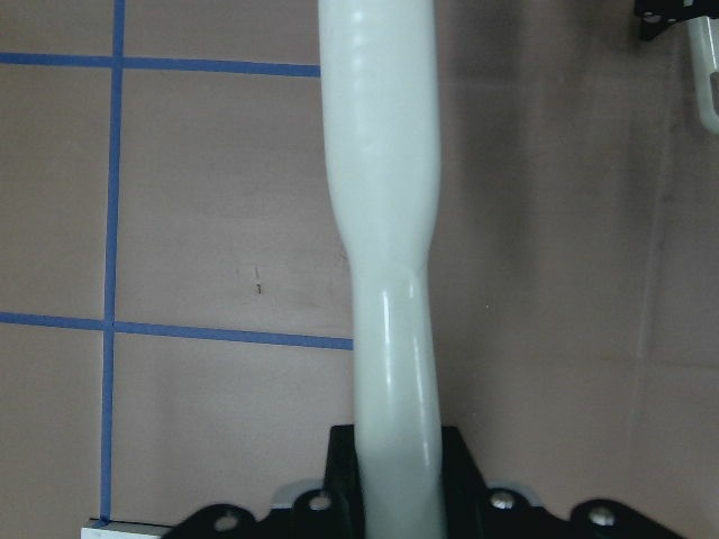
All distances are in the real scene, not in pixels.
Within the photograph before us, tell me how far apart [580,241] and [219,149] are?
0.33 m

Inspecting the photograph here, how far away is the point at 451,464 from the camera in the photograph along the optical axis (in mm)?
135

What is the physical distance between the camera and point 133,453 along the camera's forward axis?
49.0 cm

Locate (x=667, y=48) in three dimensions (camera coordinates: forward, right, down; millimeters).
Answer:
(436, 257, -187)

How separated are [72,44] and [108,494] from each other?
0.42m

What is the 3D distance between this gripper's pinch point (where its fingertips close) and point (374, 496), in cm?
1.9

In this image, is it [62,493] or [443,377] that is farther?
[62,493]

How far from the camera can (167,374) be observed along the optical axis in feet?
1.58

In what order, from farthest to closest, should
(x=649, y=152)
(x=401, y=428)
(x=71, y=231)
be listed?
(x=71, y=231) → (x=649, y=152) → (x=401, y=428)

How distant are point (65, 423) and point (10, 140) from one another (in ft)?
0.88

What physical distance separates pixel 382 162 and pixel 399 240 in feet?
0.08

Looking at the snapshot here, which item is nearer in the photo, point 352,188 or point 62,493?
point 352,188

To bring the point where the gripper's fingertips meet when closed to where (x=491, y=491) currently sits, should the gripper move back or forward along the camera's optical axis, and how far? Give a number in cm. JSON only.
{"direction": "back", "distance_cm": 4.2}

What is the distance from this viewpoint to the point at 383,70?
6.28 inches

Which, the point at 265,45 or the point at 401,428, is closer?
the point at 401,428

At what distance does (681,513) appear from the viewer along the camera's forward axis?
46.3 cm

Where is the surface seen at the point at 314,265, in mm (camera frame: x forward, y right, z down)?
(466, -43, -5)

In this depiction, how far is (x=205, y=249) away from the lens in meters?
0.47

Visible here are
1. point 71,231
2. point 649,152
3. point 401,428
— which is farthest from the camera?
point 71,231

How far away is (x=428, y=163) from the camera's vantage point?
0.16 meters

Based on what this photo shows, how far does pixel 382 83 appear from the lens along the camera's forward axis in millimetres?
159

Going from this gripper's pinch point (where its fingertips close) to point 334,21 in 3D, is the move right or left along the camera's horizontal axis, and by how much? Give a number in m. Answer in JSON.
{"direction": "left", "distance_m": 0.021}

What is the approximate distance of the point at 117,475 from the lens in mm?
493

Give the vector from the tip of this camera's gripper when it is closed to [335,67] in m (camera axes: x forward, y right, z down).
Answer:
(0.003, -0.021, -0.121)

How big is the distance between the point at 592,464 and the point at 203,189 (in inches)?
16.77

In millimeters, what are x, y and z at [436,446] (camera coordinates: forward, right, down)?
(147, 21, 49)

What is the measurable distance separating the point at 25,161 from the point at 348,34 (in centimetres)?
43.7
